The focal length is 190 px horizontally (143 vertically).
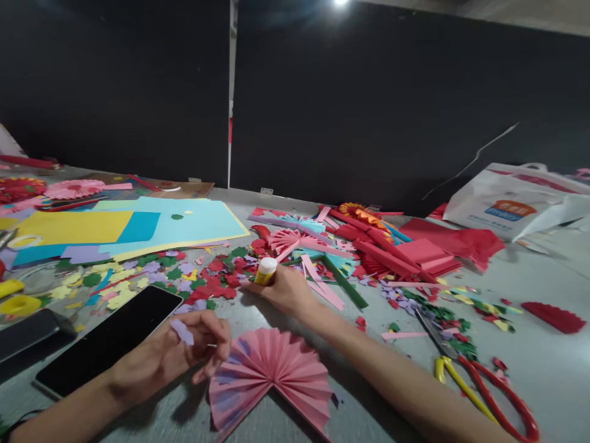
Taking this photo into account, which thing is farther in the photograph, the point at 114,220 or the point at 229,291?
the point at 114,220

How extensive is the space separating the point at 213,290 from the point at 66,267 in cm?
28.9

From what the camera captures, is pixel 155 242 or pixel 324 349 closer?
pixel 324 349

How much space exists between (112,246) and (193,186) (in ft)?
1.25

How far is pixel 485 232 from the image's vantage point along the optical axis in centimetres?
69.0

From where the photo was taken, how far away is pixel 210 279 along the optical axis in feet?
1.18

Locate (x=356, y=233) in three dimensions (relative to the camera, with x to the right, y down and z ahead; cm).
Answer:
(17.0, 4.4, 59.7)

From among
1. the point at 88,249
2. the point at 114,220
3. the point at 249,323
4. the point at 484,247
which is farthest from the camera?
the point at 484,247

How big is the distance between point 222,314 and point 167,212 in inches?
15.10

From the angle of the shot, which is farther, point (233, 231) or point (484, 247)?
point (484, 247)

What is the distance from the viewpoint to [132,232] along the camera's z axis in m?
0.41

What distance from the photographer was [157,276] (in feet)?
1.09

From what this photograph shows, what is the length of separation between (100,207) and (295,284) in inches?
23.07

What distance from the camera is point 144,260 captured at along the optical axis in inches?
13.98

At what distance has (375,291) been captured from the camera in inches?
17.62

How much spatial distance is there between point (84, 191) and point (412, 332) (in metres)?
0.94

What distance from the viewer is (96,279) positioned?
303 mm

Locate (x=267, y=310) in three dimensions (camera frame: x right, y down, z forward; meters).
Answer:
(-0.052, 0.209, 0.341)

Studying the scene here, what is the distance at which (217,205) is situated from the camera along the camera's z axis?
582 millimetres

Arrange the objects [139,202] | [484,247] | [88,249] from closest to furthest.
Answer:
[88,249] → [139,202] → [484,247]

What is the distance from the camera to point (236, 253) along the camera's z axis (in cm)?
42.4

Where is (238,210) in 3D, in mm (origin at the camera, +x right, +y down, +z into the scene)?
(-182, -45, 586)

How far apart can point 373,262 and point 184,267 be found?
1.392ft
